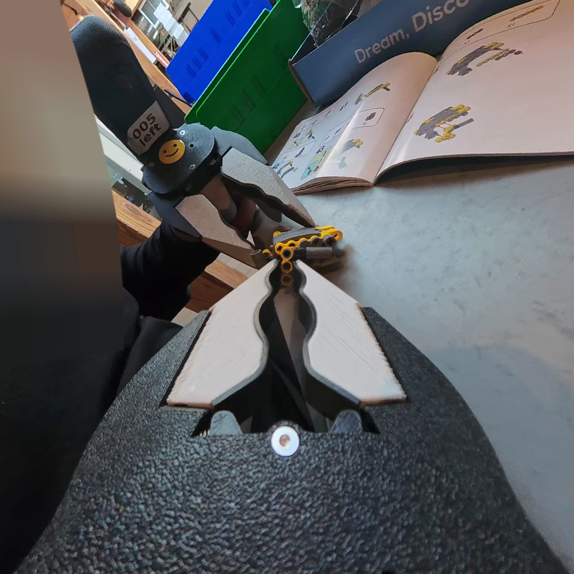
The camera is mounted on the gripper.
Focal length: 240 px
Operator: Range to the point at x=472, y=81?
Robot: Around 14.9 centimeters
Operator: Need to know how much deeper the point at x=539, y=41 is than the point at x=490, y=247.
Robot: Around 2.4 centimeters
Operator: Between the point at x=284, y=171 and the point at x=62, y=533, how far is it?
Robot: Around 30.9 centimeters
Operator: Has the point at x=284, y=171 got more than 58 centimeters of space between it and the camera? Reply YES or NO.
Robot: NO
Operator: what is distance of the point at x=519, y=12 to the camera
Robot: Around 15.3 centimeters
